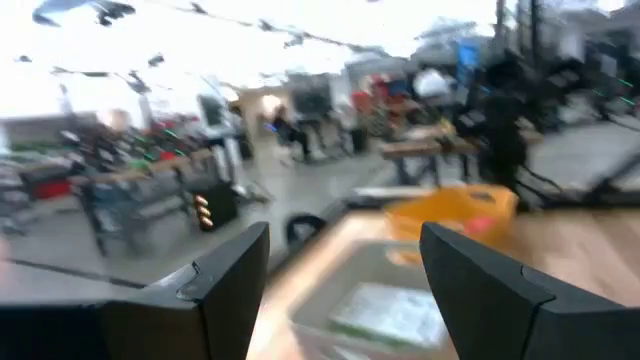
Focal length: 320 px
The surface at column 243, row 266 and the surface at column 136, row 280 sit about three hundred twenty centimetres from each other.
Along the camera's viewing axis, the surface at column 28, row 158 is three hundred forty-seven centimetres out.
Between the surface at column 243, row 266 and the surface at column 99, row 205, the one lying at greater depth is the surface at column 99, row 205.
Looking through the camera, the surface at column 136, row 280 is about two hundred seventy-five centimetres away.
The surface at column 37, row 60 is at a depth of three hundred thirty-five centimetres.
